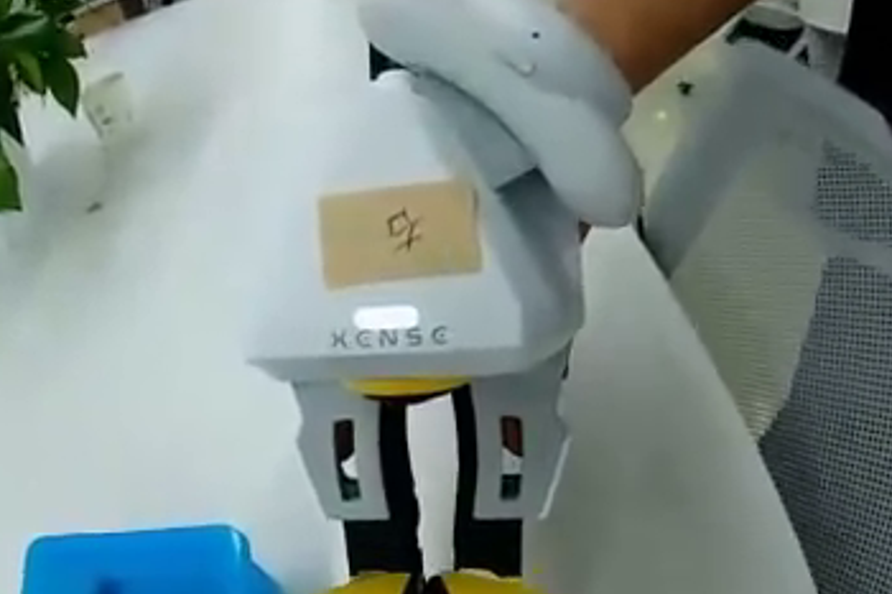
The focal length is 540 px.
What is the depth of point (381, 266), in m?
0.085
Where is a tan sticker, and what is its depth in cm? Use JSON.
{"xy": [398, 235], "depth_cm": 8.5}
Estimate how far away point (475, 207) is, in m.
0.085
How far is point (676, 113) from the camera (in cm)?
191.8
